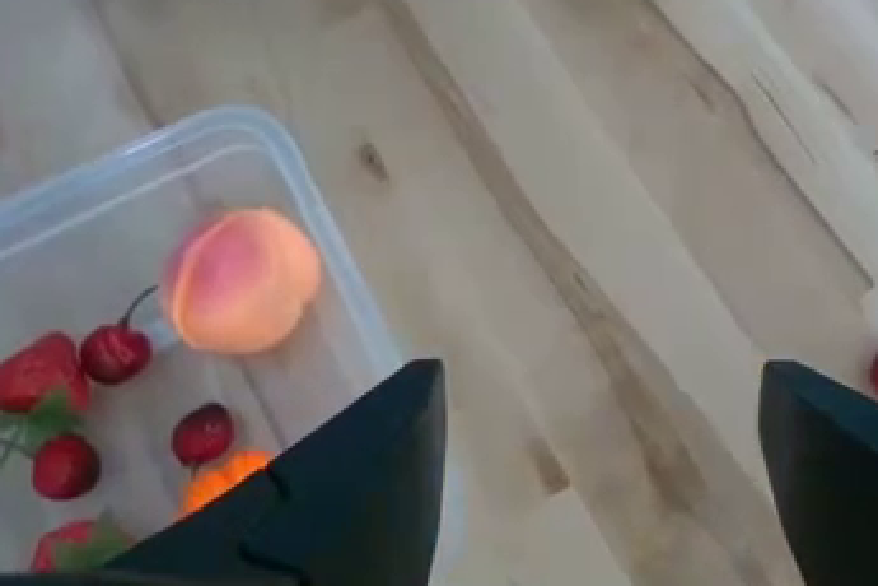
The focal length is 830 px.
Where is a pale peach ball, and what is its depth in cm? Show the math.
Pixel: (245, 284)
Edge pixels: (192, 235), (289, 332)
Apparent size = √((289 - 192)² + (332 - 235)²) = 137 px
Actual size ≈ 4.7 cm
Depth = focal length · actual size / apparent size = 830 · 4.7 / 137 = 28.5 cm
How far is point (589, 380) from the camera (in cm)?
32.0
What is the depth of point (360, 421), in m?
0.085
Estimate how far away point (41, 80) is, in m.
0.359
